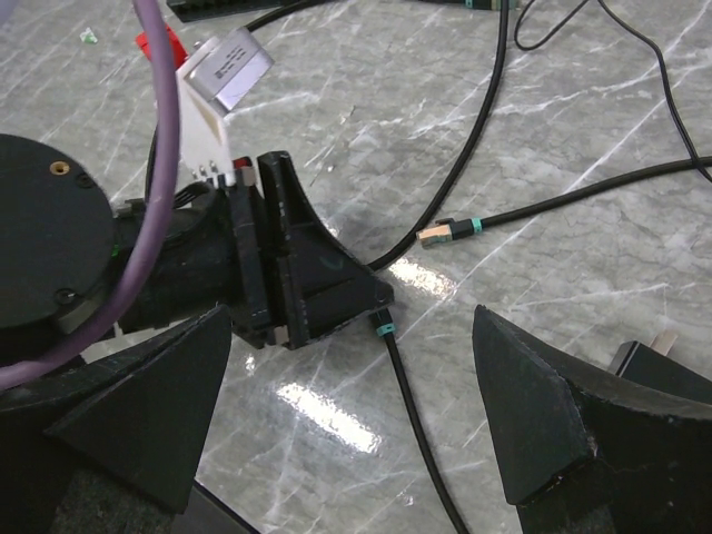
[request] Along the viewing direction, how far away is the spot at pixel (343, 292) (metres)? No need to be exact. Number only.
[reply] 0.26
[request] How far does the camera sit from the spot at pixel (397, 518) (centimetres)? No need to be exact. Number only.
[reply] 27
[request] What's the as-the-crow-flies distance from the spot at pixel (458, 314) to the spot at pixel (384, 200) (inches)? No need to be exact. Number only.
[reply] 4
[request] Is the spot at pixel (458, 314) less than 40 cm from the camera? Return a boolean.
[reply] True
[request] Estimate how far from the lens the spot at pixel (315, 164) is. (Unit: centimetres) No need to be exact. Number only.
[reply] 36
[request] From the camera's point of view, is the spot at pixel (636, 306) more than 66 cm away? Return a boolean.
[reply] False
